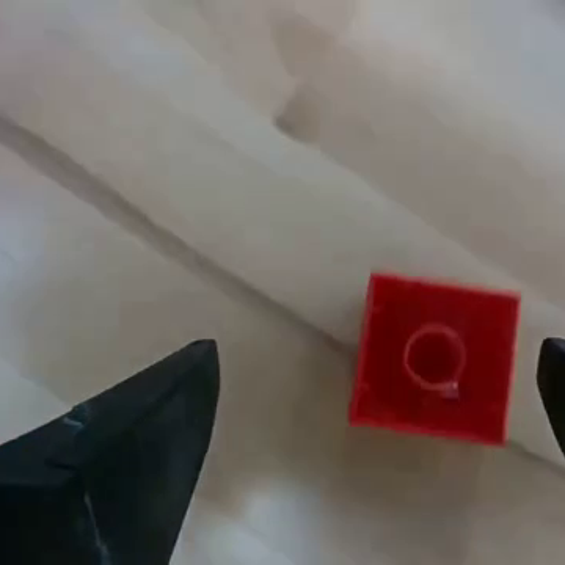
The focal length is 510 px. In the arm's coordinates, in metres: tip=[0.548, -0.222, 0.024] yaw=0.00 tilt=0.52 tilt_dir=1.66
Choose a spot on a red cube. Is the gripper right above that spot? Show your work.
Red cube: at (437, 346)
Going straight down, the gripper lands at: (390, 365)
Error right in the image ≈ 0.010 m
Error up in the image ≈ 0.004 m
Image right, in the arm's axes = (cos(yaw), sin(yaw)) = (cos(0.00), sin(0.00)) = (1.000, 0.000)
Image up, in the arm's axes = (-sin(yaw), cos(yaw)) = (0.000, 1.000)
Move = error right × image right + error up × image up = 0.010 × (1.000, 0.000) + 0.004 × (0.000, 1.000) = (0.010, 0.004) m
Target = tip + move = (0.548, -0.222) + (0.010, 0.004) = (0.558, -0.218) m
Length of the move = √(0.010² + 0.004²) = 0.011 m
Lined up (within 0.02 m)? 0.011 < 0.02, so yes
